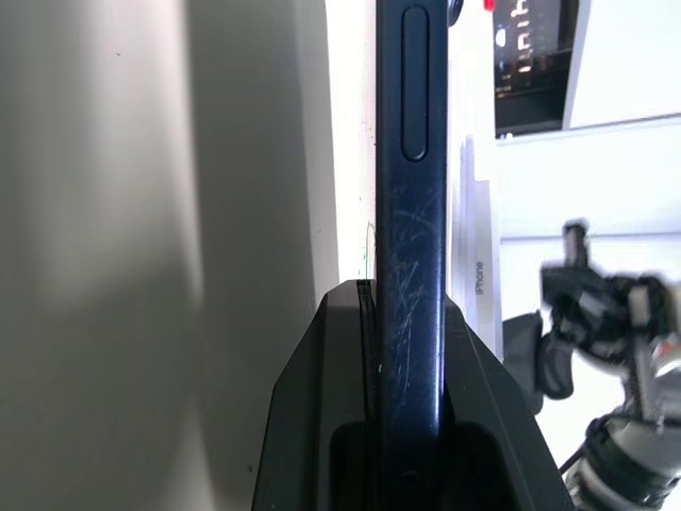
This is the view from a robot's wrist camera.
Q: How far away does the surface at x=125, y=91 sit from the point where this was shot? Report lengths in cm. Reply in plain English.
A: The depth of the surface at x=125, y=91 is 8.7 cm.
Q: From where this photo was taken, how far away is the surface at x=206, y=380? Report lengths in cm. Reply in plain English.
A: Relative to the camera, the surface at x=206, y=380 sits at a depth of 9.7 cm.
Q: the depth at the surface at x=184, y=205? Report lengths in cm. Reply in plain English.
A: Looking through the camera, the surface at x=184, y=205 is about 9.8 cm away.
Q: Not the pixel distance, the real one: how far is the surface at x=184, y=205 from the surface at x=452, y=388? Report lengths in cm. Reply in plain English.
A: A string stretched from the surface at x=184, y=205 to the surface at x=452, y=388 would measure 7.1 cm.
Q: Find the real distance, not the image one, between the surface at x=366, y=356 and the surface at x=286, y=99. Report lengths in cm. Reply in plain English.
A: The real-world distance between the surface at x=366, y=356 and the surface at x=286, y=99 is approximately 10.6 cm.
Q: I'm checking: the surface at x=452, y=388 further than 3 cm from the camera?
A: yes
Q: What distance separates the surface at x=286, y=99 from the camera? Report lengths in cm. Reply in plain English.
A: The camera sees the surface at x=286, y=99 at a depth of 14.5 cm.
